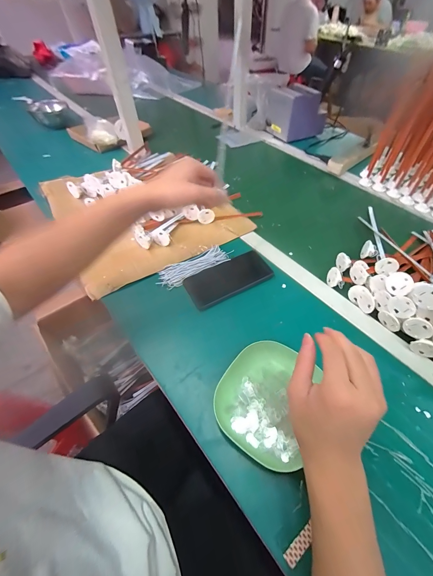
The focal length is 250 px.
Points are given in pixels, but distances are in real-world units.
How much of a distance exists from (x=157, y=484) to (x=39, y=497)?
0.323 metres

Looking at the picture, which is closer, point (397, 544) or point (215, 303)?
point (397, 544)

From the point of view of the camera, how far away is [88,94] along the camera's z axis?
1175 mm

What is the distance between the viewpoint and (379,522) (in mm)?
269

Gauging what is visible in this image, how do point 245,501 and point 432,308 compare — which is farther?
point 432,308

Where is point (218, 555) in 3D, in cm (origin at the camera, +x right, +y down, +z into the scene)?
(1.3, 54.2, 53.9)

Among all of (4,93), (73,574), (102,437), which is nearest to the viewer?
(73,574)

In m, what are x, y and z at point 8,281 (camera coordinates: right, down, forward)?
(-0.248, -0.010, 0.343)

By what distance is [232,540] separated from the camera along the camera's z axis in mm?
545

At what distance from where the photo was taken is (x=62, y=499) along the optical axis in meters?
0.374

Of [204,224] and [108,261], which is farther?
[204,224]

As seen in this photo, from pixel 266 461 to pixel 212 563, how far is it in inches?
16.75

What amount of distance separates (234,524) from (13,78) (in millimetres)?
1898

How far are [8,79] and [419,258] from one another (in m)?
1.812

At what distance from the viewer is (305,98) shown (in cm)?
77.6

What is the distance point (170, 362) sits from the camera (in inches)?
15.80

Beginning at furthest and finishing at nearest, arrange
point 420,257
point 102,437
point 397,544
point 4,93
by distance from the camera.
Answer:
point 4,93 → point 102,437 → point 420,257 → point 397,544

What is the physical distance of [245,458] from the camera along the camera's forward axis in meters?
0.323

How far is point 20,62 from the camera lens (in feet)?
4.058

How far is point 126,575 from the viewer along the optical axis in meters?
0.347

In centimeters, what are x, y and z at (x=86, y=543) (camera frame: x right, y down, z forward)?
(-15.6, 31.8, 35.2)

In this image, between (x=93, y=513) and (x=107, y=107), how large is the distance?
146.1 centimetres

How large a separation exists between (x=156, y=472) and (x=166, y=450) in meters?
0.044
